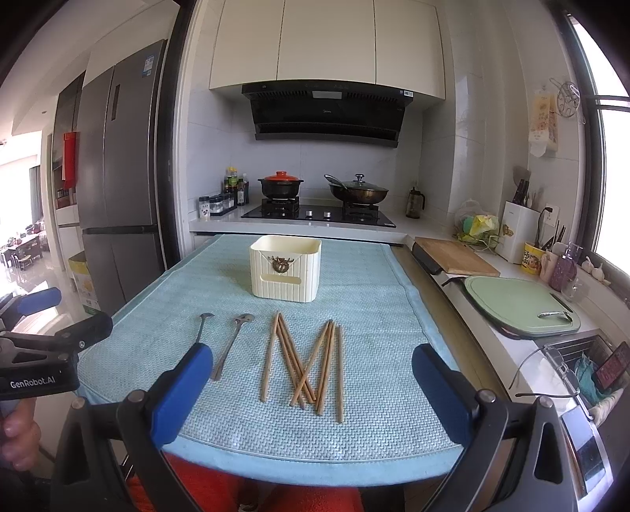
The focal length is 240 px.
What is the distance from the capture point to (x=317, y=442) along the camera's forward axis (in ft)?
0.842

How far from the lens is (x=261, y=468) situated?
21.7 centimetres

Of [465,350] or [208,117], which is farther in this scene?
[208,117]

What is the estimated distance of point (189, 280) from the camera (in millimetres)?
653

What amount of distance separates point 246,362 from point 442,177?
1.211 meters

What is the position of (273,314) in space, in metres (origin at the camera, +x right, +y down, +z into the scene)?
(-0.084, 0.091, 0.525)

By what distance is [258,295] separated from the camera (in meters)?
0.587

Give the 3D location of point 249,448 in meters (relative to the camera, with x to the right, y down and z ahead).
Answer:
(-0.080, 0.224, 0.241)

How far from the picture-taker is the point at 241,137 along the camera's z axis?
1.386 metres

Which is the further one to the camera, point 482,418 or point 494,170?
point 494,170

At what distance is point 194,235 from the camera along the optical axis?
3.587 feet

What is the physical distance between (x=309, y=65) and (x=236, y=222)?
0.885 metres

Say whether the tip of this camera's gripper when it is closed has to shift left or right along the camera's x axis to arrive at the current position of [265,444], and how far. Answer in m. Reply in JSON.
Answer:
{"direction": "left", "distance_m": 0.059}

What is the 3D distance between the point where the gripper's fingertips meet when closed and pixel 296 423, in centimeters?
22.9

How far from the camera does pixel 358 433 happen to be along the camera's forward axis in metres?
0.268

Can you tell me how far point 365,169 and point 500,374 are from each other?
1397 millimetres

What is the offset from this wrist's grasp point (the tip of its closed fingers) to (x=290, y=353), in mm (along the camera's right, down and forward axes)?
(-38, 105, 281)

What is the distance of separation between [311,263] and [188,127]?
3.111ft

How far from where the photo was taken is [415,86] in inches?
33.95

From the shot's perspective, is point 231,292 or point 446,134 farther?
point 446,134

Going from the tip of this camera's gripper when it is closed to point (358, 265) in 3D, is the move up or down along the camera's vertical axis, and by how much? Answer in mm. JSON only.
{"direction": "up", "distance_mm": 60}

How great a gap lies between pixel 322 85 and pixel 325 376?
4.029 ft

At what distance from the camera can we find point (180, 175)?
0.918 metres

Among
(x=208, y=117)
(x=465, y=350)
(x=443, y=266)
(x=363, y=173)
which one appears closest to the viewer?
(x=465, y=350)

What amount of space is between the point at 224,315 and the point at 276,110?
1.210 m

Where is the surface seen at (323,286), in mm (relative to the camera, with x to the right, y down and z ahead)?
(32, 37, 664)

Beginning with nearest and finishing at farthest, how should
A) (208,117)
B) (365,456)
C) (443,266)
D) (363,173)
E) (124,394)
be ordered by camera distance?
(365,456)
(124,394)
(443,266)
(208,117)
(363,173)
